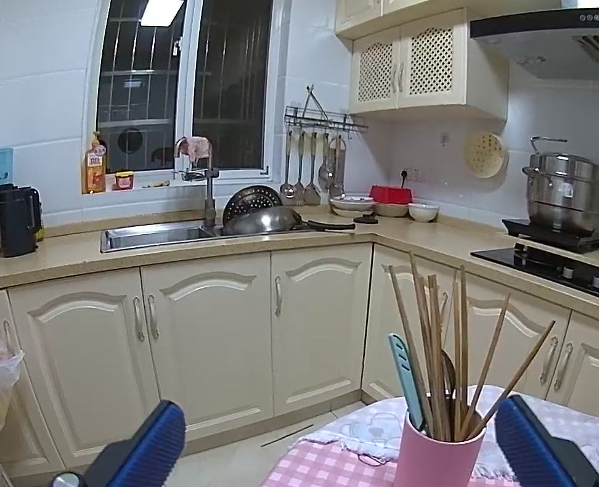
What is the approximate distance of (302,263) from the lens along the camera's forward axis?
132.7 cm

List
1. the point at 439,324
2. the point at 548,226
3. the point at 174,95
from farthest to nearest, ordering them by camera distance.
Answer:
the point at 174,95
the point at 548,226
the point at 439,324

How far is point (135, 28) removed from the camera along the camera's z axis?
144.5cm

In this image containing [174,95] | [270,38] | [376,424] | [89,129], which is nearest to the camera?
[376,424]

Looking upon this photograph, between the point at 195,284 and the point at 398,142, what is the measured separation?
145.8 centimetres

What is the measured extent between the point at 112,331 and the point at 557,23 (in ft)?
5.216

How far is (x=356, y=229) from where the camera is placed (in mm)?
1497

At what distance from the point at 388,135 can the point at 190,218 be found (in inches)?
47.27

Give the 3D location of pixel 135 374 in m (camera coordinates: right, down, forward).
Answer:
(-0.537, 0.399, 1.086)

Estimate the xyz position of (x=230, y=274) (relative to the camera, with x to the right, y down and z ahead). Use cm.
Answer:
(-22.0, 9.4, 120.1)

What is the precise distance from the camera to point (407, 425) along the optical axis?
31.0 centimetres

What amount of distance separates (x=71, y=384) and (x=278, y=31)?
1.785m

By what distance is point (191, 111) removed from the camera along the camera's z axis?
166.6 centimetres

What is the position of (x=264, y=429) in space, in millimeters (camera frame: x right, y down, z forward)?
(-152, 732, 1381)

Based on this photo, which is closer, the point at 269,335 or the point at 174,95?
the point at 269,335

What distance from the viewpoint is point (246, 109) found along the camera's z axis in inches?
70.69

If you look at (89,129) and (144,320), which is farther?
(89,129)

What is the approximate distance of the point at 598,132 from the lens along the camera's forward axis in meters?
1.083

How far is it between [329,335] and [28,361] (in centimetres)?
109.9

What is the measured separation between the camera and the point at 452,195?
178.0cm

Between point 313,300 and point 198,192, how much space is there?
0.740m

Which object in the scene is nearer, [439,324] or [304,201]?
[439,324]

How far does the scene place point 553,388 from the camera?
80.1cm
